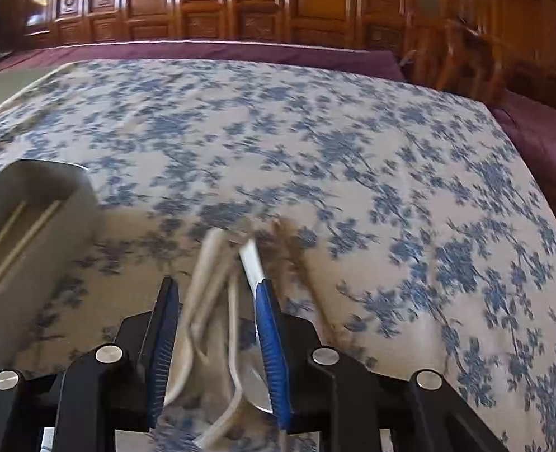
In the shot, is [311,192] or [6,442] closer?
[6,442]

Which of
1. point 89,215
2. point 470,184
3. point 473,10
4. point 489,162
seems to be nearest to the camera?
point 89,215

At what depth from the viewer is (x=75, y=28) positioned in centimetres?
123.7

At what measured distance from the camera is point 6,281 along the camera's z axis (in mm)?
183

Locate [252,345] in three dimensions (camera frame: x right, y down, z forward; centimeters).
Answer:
(-1.6, 8.5, 23.4)

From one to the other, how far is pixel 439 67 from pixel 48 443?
96.8 centimetres

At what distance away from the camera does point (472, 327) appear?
0.250 metres

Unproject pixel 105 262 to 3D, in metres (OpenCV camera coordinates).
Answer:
(-0.149, 0.034, 0.272)

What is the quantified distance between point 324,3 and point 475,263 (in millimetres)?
1142

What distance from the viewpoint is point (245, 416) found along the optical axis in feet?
0.643

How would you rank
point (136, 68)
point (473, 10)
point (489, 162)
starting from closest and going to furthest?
point (489, 162)
point (136, 68)
point (473, 10)

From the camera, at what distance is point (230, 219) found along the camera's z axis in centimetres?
32.2

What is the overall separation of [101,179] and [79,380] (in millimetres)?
345

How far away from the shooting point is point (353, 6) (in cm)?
105.7

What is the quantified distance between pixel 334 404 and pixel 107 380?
4.9 centimetres

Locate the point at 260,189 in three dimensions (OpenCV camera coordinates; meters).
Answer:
(-0.018, -0.038, 0.356)

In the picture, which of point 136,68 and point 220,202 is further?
point 136,68

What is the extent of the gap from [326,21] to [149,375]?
1.314 meters

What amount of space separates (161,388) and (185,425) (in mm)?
145

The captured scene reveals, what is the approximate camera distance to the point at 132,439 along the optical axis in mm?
173

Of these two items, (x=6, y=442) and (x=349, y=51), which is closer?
(x=6, y=442)

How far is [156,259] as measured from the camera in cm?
28.1

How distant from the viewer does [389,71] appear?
97.4 cm
